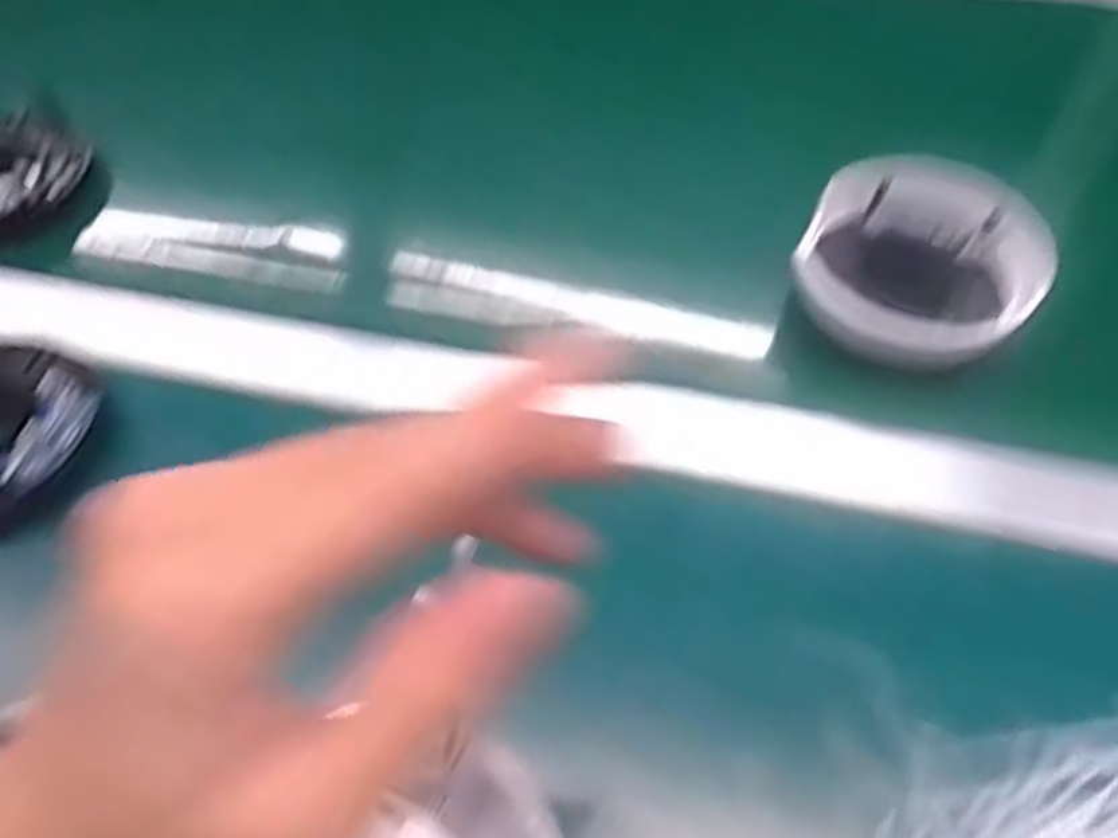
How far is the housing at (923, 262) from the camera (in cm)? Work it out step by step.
Opposite edges: (790, 262), (1058, 262)
Actual size ≈ 13.9 cm
Size in pixels = 1058 - 790 = 268 px
Focal length ≈ 860 px
Depth = focal length * actual size / size in pixels = 860 * 13.9 / 268 = 44.6 cm
